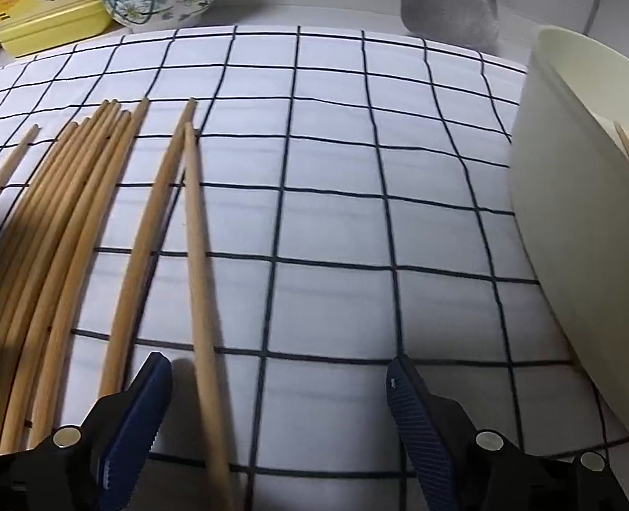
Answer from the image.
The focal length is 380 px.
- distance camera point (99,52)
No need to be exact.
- Close to 24 cm.
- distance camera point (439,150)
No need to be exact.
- Close to 20 cm.
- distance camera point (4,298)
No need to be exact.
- Close to 12 cm.
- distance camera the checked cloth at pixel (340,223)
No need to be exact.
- Close to 16 cm.
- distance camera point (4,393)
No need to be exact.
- Close to 10 cm.
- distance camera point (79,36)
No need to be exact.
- Close to 28 cm.
